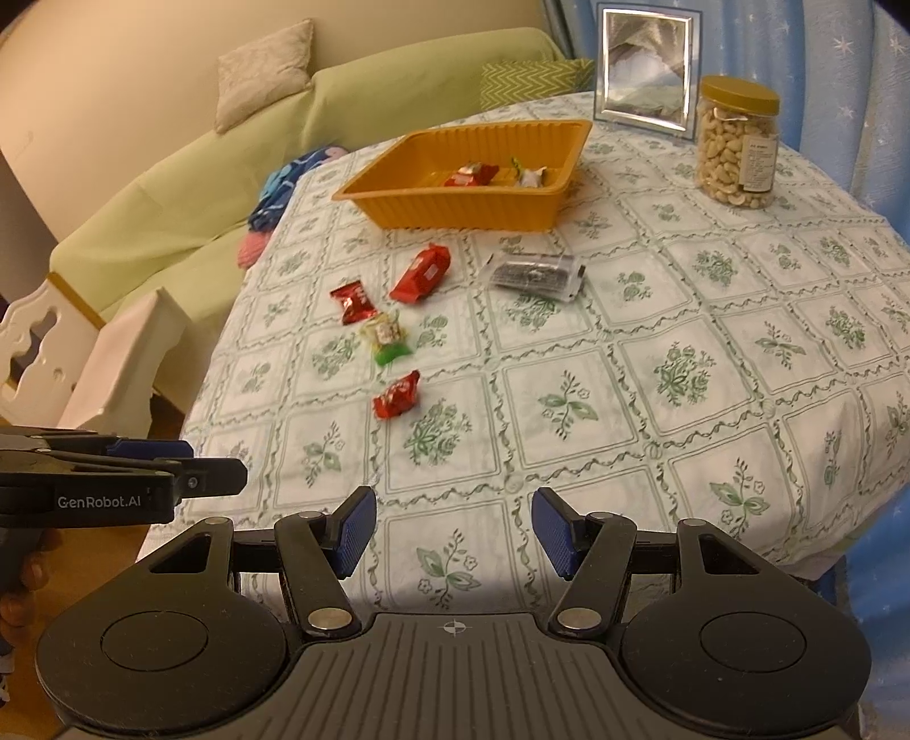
Input: Now determine: the yellow-green candy @ (387, 338) or the green sofa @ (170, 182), which is farther from the camera?
Output: The green sofa
Input: Which is closer to where the photo was taken from, the small red candy @ (396, 393) or the big red packet?
Output: The small red candy
Input: Depth reading at the dark red candy @ (353, 301) (inches)?
Output: 15.2 inches
Input: Determine the length of the big red packet. Answer in inches.
Output: 2.5 inches
Input: the depth at the orange tray (inches)?
Output: 16.5 inches
